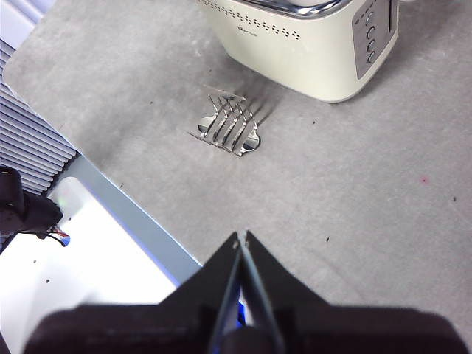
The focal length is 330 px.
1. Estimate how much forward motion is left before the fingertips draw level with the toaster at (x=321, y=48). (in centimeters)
27.1 centimeters
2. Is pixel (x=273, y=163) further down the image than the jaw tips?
no
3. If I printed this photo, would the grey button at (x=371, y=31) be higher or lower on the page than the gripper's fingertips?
higher
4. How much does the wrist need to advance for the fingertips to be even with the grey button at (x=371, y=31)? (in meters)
0.288 meters
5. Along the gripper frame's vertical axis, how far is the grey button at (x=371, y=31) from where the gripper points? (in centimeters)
8.7 centimeters up
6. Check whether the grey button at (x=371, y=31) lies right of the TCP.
yes
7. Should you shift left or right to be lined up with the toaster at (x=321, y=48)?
right
